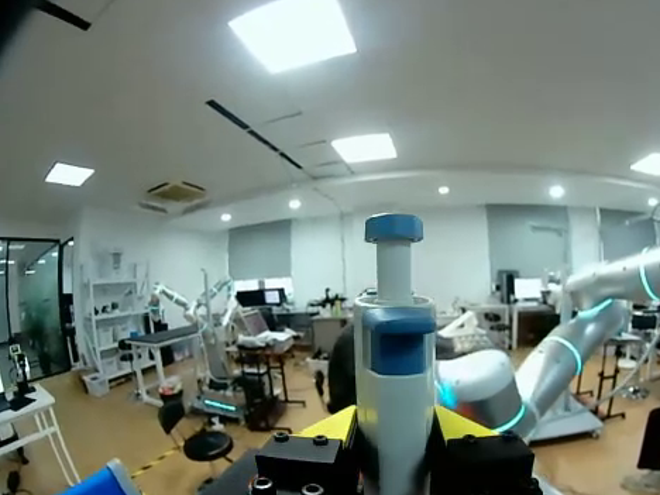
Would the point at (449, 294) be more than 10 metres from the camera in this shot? no
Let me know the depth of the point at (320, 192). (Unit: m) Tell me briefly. The point at (320, 192) sits about 4.38 metres away.
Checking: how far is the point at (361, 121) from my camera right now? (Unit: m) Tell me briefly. Roughly 2.58 metres.
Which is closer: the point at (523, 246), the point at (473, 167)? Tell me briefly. It looks like the point at (473, 167) is nearer.
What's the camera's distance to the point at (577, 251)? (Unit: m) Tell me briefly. I'd estimate 4.21 metres.
